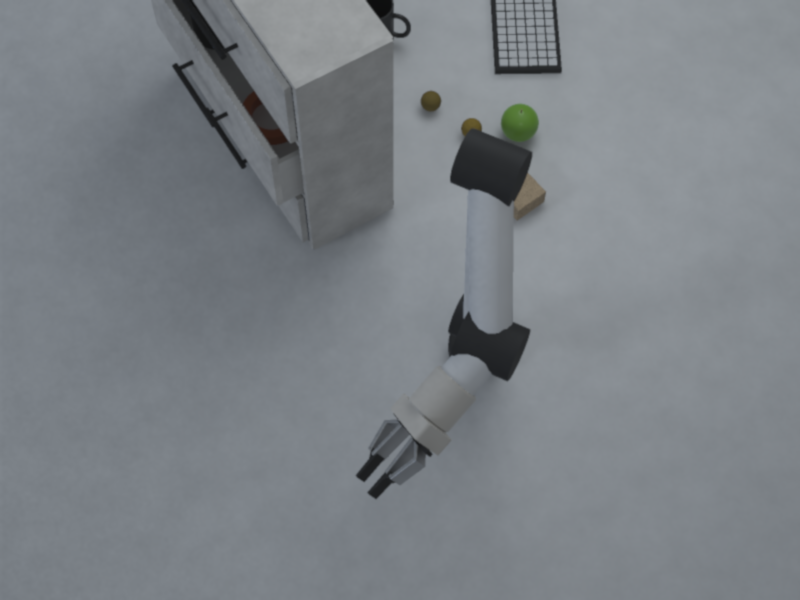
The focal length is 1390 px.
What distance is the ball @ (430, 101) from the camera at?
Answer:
263 cm
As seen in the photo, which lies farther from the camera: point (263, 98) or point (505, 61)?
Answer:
point (505, 61)
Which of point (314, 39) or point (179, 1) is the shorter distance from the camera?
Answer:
point (314, 39)
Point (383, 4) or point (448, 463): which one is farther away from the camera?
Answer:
point (383, 4)
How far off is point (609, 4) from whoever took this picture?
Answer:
278 cm
